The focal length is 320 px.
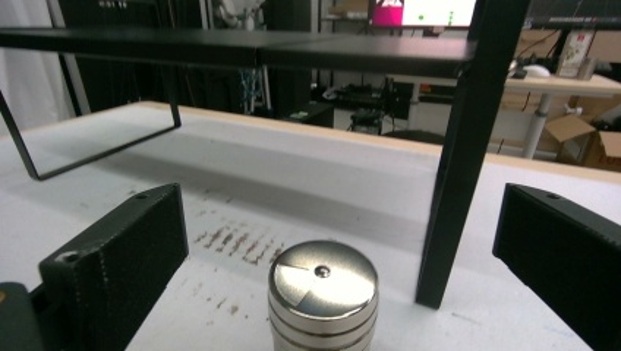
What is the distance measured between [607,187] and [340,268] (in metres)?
0.39

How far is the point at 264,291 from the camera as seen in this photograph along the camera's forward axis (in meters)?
0.21

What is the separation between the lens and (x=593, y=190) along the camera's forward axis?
33.9cm

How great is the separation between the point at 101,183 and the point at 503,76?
1.221 feet

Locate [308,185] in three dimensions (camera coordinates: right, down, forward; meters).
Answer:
(-0.002, 0.011, 0.344)

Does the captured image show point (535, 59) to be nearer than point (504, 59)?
No

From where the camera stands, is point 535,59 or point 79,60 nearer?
point 535,59

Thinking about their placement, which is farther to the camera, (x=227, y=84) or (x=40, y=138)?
(x=227, y=84)

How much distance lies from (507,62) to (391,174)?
245 mm

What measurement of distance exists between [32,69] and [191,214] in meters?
1.74

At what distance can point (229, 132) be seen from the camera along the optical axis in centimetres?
49.2

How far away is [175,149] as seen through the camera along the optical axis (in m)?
0.43

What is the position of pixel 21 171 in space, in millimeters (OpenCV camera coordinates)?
(-333, -4, 364)

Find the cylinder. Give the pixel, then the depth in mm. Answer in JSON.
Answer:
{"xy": [322, 291], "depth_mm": 109}

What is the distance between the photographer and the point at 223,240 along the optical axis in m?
0.26

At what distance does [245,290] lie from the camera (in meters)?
0.21

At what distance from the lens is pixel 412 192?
33.3 centimetres

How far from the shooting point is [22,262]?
0.23 metres
